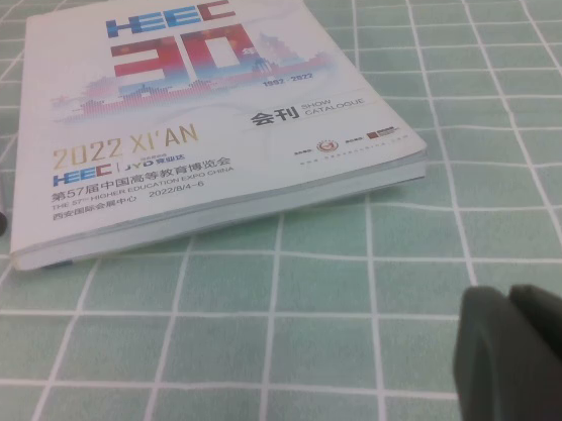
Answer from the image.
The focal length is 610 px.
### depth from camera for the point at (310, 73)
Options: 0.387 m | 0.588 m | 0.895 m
0.387 m

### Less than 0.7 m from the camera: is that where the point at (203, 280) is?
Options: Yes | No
Yes

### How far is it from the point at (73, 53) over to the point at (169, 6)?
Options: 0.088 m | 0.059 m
0.088 m

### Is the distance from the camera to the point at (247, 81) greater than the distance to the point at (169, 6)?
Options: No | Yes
No

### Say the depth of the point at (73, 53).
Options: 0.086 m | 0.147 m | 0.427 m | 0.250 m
0.427 m

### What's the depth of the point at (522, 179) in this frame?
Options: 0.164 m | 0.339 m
0.339 m

